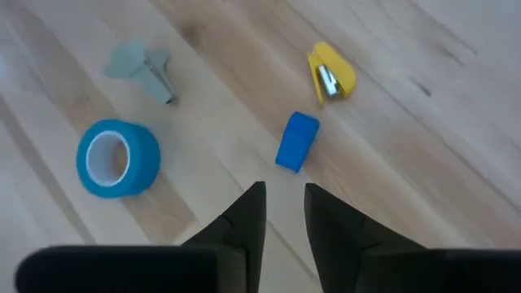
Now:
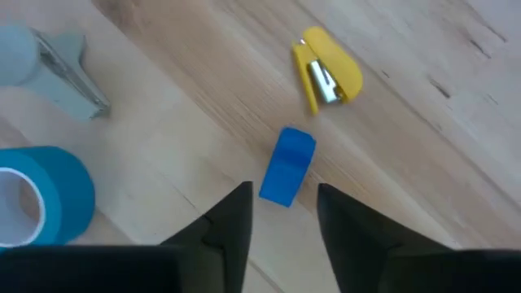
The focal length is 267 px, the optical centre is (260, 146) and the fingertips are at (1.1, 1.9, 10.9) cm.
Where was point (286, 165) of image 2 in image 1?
[295, 139]
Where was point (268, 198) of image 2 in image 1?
[281, 163]
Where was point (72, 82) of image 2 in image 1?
[158, 78]
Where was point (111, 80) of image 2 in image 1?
[182, 80]
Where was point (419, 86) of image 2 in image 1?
[404, 86]
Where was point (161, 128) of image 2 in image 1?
[212, 114]
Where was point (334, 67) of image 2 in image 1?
[335, 69]
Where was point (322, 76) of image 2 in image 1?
[327, 76]
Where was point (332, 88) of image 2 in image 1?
[334, 84]
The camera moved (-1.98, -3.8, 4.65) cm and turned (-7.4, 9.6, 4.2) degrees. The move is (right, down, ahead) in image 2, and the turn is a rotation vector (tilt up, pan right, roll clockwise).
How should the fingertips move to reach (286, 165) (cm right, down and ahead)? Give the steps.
Same point in image 1: (295, 139)
Lens distortion: small
Corrected for the turn = (295, 139) rotated by (7.4, -9.6, -4.2) degrees = (248, 103)
Shift in y = 103 - 165 = -62 px
Pixels from centre = 103 - 146 = -43 px
Depth = (focal length * move down - pixels from centre * move ahead) / shift = (267 * (-3.8) - (-43) * 4.65) / (-62) = (-1014.6 - (-199.95)) / (-62) = -814.65 / (-62) = 13.1 cm
Right of the camera = (x - centre x) * depth / focal length = (286 - 260) * 13.1 / 267 = 1.3 cm
Down from the camera = (y - centre y) * depth / focal length = (165 - 146) * 13.1 / 267 = 0.9 cm
Offset = (right, down, depth) - fingertips = (1.3, 0.9, 13.1) - (1.1, 1.9, 10.9) = (0.2, -1.0, 2.2) cm
Would closing now pinch that exact spot? no
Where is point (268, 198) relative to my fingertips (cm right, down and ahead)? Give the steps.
Same point in image 1: (281, 163)
Lens distortion: small
Corrected for the turn = (281, 163) rotated by (7.4, -9.6, -4.2) degrees = (236, 128)
Shift in y = 128 - 198 = -70 px
Pixels from centre = 128 - 146 = -18 px
Depth = (focal length * move down - pixels from centre * move ahead) / shift = (267 * (-3.8) - (-18) * 4.65) / (-70) = (-1014.6 - (-83.7)) / (-70) = -930.9 / (-70) = 13.3 cm
Right of the camera = (x - centre x) * depth / focal length = (268 - 260) * 13.3 / 267 = 0.4 cm
Down from the camera = (y - centre y) * depth / focal length = (198 - 146) * 13.3 / 267 = 2.6 cm
Offset = (right, down, depth) - fingertips = (0.4, 2.6, 13.3) - (1.1, 1.9, 10.9) = (-0.7, 0.7, 2.4) cm
Would closing now pinch that exact spot? no
